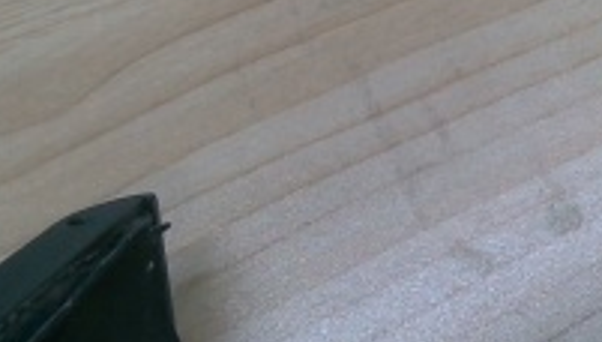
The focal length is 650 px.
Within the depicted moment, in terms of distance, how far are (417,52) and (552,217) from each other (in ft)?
0.12

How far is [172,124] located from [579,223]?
0.228ft

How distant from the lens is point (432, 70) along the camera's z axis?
11.1cm

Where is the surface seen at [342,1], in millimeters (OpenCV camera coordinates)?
(8, -31, 120)

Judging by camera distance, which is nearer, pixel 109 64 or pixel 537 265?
pixel 537 265

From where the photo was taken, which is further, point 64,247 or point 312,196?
point 312,196

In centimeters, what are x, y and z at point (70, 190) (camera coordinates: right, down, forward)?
(-3.7, 0.3, 11.3)

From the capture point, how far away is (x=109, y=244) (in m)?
0.08

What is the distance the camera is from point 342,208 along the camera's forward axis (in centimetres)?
10.4

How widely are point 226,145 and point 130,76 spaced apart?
0.075 feet

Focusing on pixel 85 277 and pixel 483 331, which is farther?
pixel 483 331

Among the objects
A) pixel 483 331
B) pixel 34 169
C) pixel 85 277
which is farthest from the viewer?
pixel 34 169

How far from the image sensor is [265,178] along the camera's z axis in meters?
0.11

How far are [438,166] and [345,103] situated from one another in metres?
0.02

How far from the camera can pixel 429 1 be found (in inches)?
4.61

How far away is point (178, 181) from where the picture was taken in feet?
0.36

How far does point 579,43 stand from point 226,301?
7.4 centimetres

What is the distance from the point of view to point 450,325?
9.4 centimetres

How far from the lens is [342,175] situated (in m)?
0.11

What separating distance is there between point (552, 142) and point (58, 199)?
0.267 ft

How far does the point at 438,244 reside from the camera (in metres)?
0.10

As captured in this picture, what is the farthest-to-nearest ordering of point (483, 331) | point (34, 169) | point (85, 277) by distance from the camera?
point (34, 169)
point (483, 331)
point (85, 277)

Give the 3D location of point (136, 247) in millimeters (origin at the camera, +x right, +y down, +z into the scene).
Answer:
(-19, 9, 79)
